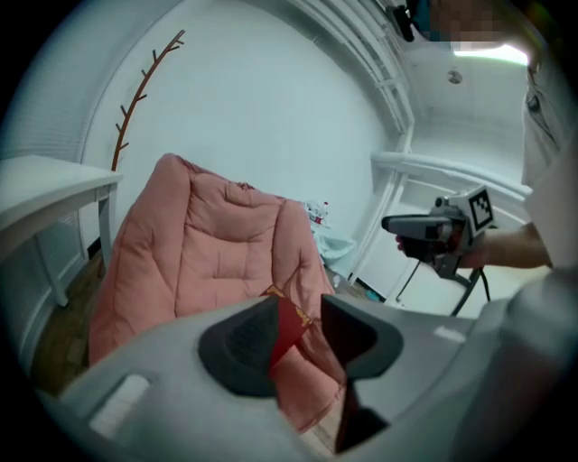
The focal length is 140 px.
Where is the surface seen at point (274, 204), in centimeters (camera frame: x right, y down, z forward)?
(-7.7, -11.3, 57.3)

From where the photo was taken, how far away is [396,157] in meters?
1.455

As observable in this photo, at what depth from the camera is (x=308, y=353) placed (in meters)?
0.342

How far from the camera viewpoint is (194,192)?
38.2 centimetres

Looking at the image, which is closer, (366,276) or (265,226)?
(265,226)

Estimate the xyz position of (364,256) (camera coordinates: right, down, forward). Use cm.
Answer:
(118.4, 42.7, 206.5)

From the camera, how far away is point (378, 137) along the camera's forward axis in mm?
1705

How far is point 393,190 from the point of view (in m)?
1.787

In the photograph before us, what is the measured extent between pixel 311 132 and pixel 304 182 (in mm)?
524

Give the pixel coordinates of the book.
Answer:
[291, 323]

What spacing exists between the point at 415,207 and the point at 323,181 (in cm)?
149.5

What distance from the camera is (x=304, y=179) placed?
53.90 inches

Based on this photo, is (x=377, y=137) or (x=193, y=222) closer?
(x=193, y=222)

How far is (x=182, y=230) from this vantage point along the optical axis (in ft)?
1.147

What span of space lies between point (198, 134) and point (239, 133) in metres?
0.316

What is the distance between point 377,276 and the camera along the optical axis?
1979mm

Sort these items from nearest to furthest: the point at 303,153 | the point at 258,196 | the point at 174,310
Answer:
the point at 174,310, the point at 258,196, the point at 303,153

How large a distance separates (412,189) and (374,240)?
3.366 ft
